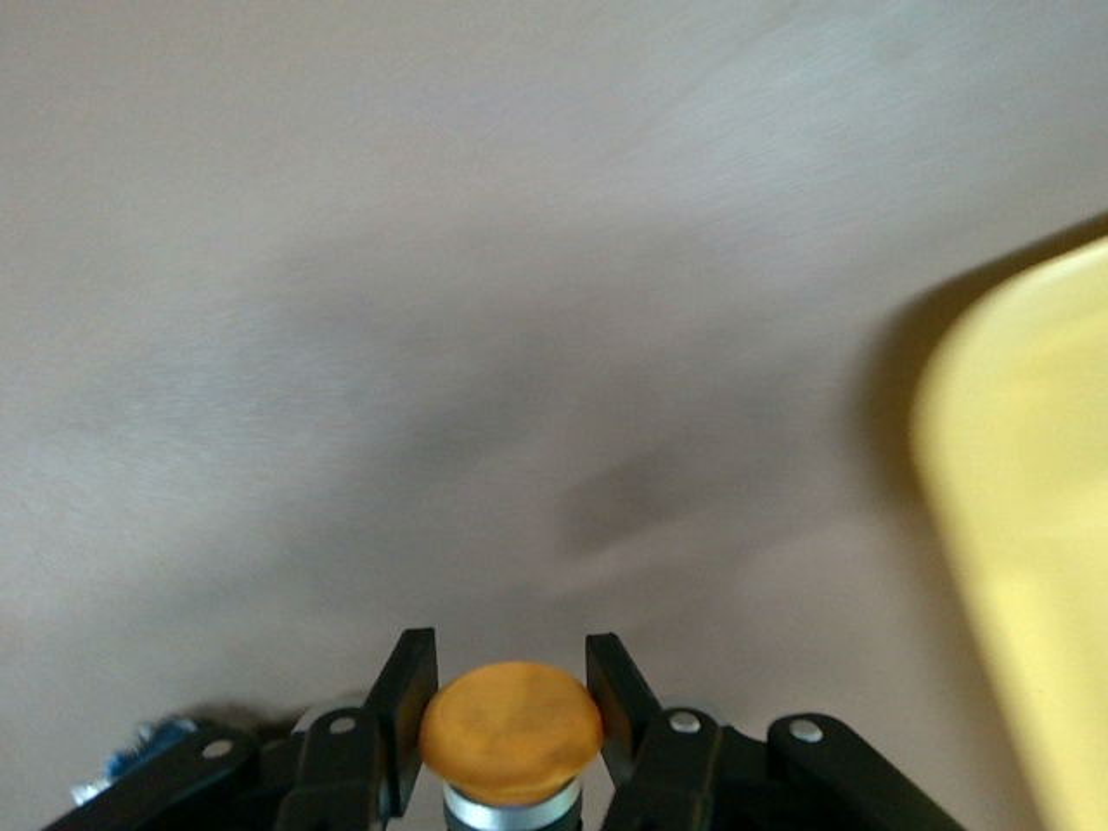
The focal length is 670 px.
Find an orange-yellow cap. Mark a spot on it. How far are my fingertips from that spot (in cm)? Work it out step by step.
Where the fingertips would meet: pixel (514, 662), depth ≈ 16.4 cm
Orange-yellow cap: pixel (515, 729), depth ≈ 12.7 cm
Ahead = object depth - fingertip depth = 12.7 - 16.4 = -3.7 cm
Right of the fingertips ≈ 0.3 cm
Down from the fingertips ≈ 0.0 cm
Straight-line distance = √(ahead² + right² + down²) = √((-3.7)² + 0.3² + 0.0²) = 3.7 cm
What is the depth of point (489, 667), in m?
0.143
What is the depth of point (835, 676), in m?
0.203
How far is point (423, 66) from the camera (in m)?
0.171
